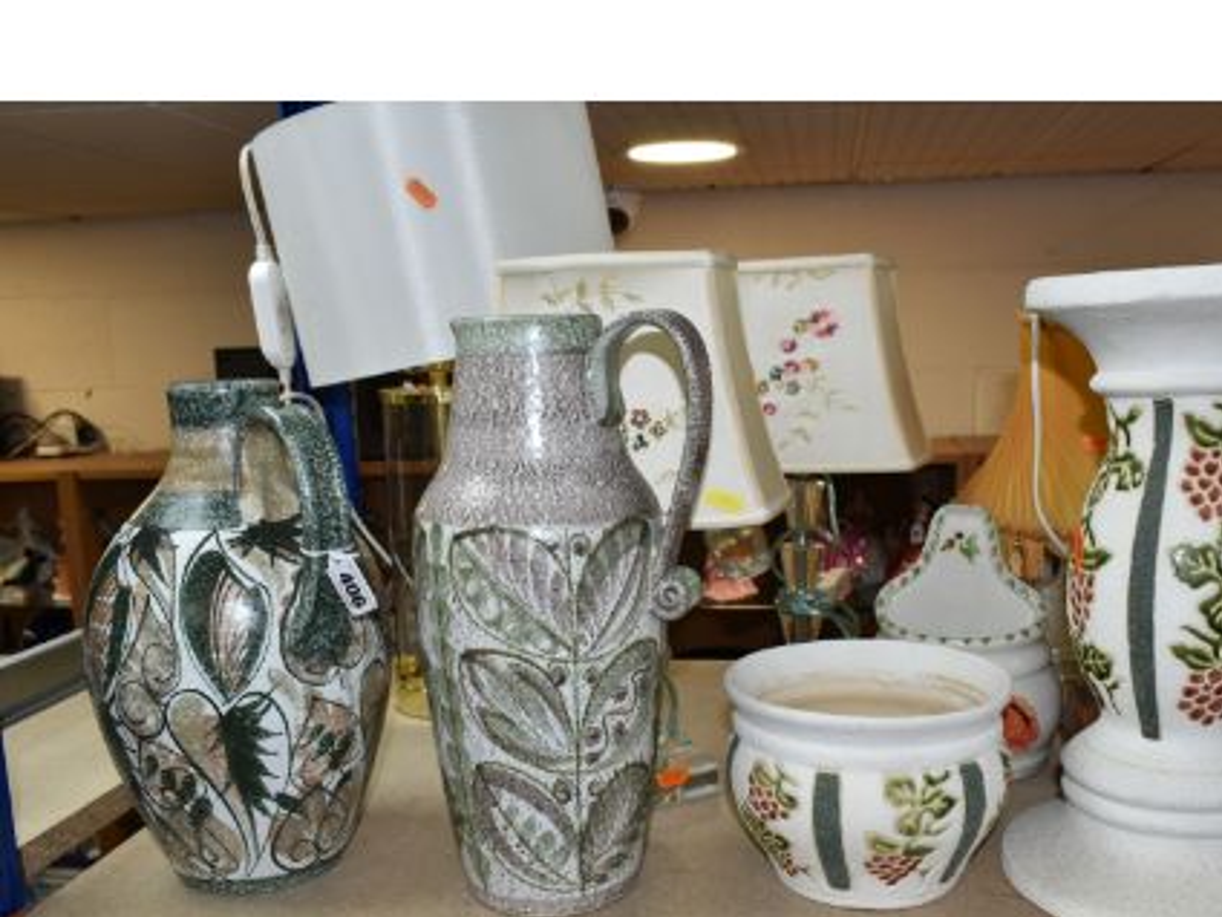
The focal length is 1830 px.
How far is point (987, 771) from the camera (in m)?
0.992
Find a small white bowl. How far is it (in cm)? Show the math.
Position in the image: (868, 771)
Endpoints: (730, 751), (1004, 791)
Apparent span = sqrt((1004 - 730)^2 + (791 - 751)^2) = 277 px
Actual span ≈ 15.0 cm
Depth = focal length * actual span / apparent span = 1830 * 15.0 / 277 = 99.1 cm
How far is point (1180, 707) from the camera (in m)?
1.023
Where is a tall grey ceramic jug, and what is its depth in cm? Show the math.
Position in the image: (554, 607)
Endpoints: (543, 912), (560, 318)
Apparent span = sqrt((560 - 543)^2 + (912 - 318)^2) = 594 px
Actual span ≈ 32.2 cm
Depth = focal length * actual span / apparent span = 1830 * 32.2 / 594 = 99.2 cm
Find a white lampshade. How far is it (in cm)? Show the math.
Position in the image: (419, 217)
Endpoints: (283, 275), (592, 145)
Apparent span = sqrt((592 - 283)^2 + (275 - 145)^2) = 335 px
Actual span ≈ 20.6 cm
Depth = focal length * actual span / apparent span = 1830 * 20.6 / 335 = 112.5 cm
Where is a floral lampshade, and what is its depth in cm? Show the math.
Position in the image: (658, 376)
Endpoints: (586, 255), (776, 514)
Apparent span = sqrt((776 - 586)^2 + (514 - 255)^2) = 321 px
Actual span ≈ 18.9 cm
Depth = focal length * actual span / apparent span = 1830 * 18.9 / 321 = 107.7 cm
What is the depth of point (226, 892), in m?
1.058
